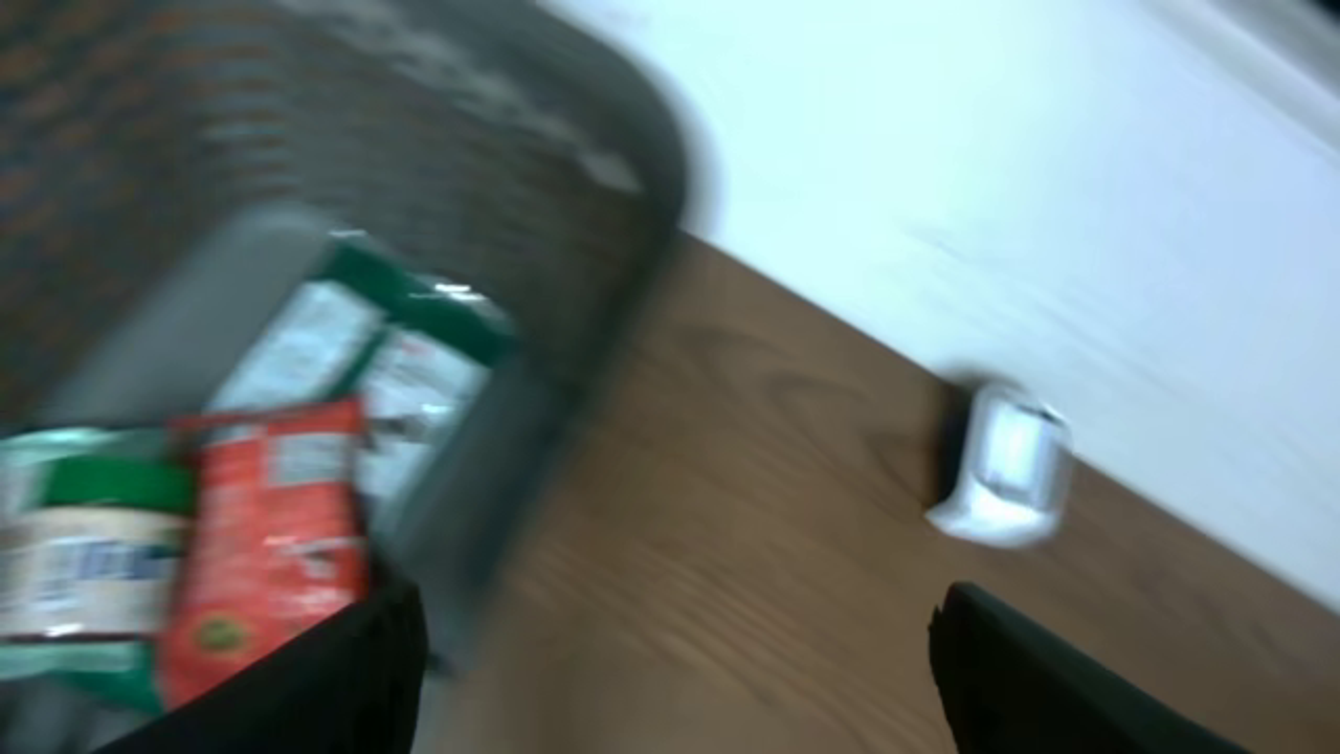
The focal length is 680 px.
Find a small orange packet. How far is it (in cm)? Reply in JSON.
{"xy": [277, 558], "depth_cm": 37.7}
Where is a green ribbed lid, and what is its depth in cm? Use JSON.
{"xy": [91, 480], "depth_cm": 37.4}
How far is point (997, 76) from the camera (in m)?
0.41
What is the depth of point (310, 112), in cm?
39.6
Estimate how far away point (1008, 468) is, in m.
0.60
